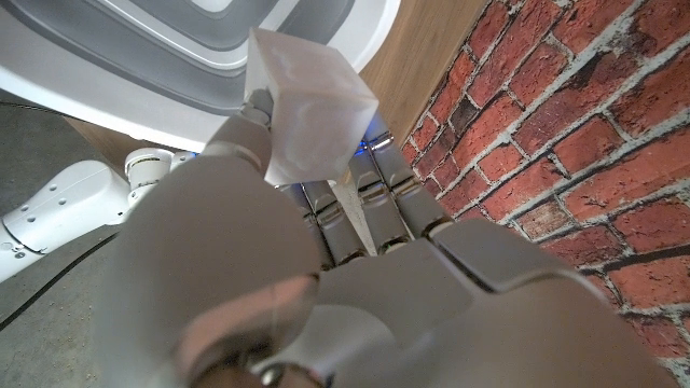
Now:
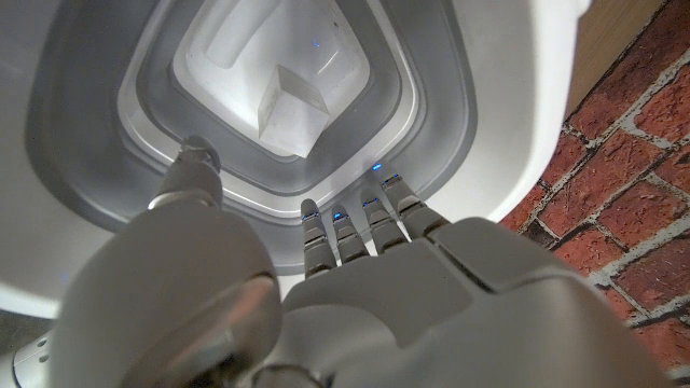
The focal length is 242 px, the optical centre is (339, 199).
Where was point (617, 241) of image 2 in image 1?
[519, 103]
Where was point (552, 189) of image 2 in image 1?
[480, 62]
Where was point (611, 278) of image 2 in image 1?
[511, 135]
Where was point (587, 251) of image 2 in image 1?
[498, 116]
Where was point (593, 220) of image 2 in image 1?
[506, 87]
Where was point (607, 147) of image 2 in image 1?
[524, 11]
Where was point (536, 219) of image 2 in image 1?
[466, 94]
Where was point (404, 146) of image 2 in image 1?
out of view
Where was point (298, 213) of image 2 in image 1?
[232, 65]
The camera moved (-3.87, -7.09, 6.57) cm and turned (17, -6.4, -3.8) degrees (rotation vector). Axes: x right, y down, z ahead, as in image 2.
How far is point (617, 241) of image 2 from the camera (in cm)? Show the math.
Match in image 1: (519, 103)
Lens distortion: small, but non-square pixels can throw off triangulation
Depth ≈ 38.7 cm
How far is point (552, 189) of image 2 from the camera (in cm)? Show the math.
Match in image 1: (480, 62)
Lens distortion: small, but non-square pixels can throw off triangulation
Depth ≈ 45.7 cm
